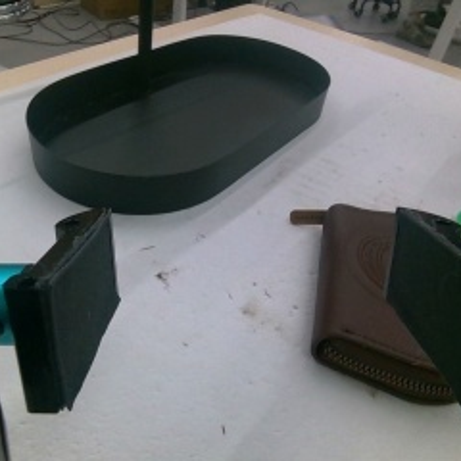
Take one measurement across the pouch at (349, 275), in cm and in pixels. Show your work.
Physical size ≈ 10.7 cm
Edges: (328, 208), (387, 391)
Size in the image = √((387 − 328)² + (391 − 208)²) = 192 px
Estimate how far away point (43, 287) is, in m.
0.071
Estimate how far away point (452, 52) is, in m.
2.632
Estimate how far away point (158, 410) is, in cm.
17.5
